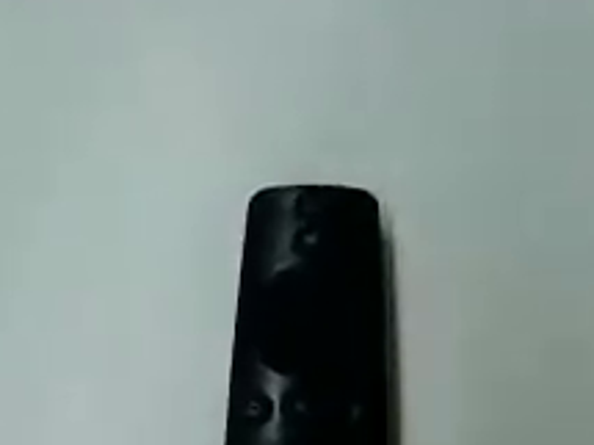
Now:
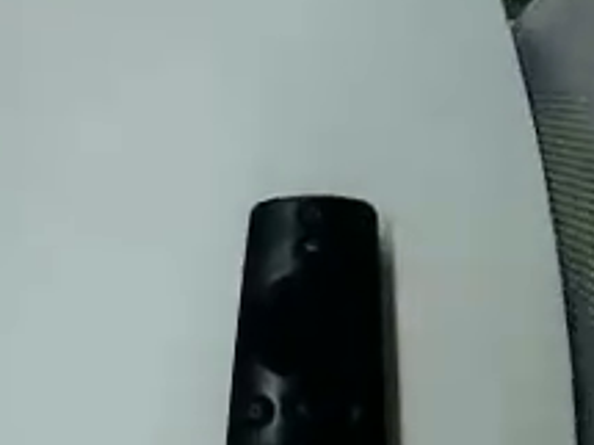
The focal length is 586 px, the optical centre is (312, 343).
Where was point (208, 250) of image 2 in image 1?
[439, 274]
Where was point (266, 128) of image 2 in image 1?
[461, 138]
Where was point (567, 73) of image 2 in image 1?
out of view
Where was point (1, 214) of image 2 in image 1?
[166, 221]
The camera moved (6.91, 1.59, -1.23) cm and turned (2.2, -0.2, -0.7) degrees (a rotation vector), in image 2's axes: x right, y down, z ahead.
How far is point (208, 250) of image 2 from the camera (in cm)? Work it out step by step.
In image 1: (439, 274)
Lens distortion: small
Without the rotation = (439, 274) rotated by (-2.2, 0.2, 0.7) degrees = (441, 298)
Shift in x = 441 - 208 = 233 px
Pixels from centre = 441 - 312 = 129 px
Depth = (focal length * move right - pixels from centre * move ahead) / shift = (586 * 6.91 - 129 * (-1.23)) / 233 = (4049.26 - (-158.67)) / 233 = 4207.93 / 233 = 18.1 cm
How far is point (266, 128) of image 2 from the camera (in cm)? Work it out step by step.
In image 1: (461, 138)
Lens distortion: too large to triangulate
Estimated depth: about 20.3 cm
